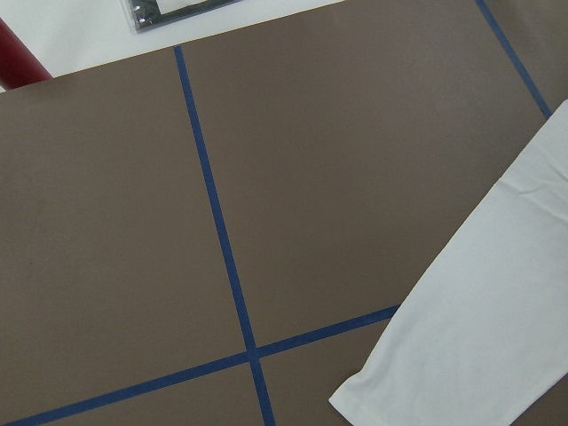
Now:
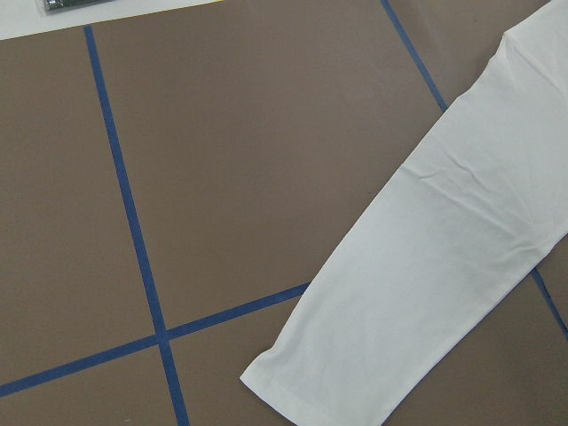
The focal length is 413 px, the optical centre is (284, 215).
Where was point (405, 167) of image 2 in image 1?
[503, 182]
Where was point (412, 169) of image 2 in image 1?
[511, 183]
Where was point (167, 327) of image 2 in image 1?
[257, 345]
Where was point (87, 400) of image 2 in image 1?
[185, 412]
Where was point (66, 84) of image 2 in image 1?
[159, 104]
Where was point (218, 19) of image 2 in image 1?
[302, 30]
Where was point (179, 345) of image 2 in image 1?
[269, 364]
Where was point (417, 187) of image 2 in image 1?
[517, 204]
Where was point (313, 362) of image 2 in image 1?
[404, 389]
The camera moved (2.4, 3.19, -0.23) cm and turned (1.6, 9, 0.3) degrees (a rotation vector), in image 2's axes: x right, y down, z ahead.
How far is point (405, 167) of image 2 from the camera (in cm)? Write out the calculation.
Match in image 1: (503, 182)
Lens distortion: small
With the camera's turn undone = (503, 182) rotated by (-1.6, -9, -0.3) degrees = (425, 194)
Disparity in y = 194 - 167 = 27 px
Pixels from centre = 194 - 215 = -21 px
Depth = (focal length * move down - pixels from centre * move ahead) / disparity = (413 * 3.19 - (-21) * (-0.23)) / 27 = (1317.47 - 4.83) / 27 = 1312.64 / 27 = 48.6 cm
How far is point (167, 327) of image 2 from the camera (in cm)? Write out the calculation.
Match in image 1: (257, 345)
Lens distortion: small
With the camera's turn undone = (257, 345) rotated by (-1.6, -9, -0.3) degrees = (191, 361)
Disparity in y = 361 - 327 = 34 px
Pixels from centre = 361 - 215 = 146 px
Depth = (focal length * move down - pixels from centre * move ahead) / disparity = (413 * 3.19 - 146 * (-0.23)) / 34 = (1317.47 - (-33.58)) / 34 = 1351.05 / 34 = 39.7 cm
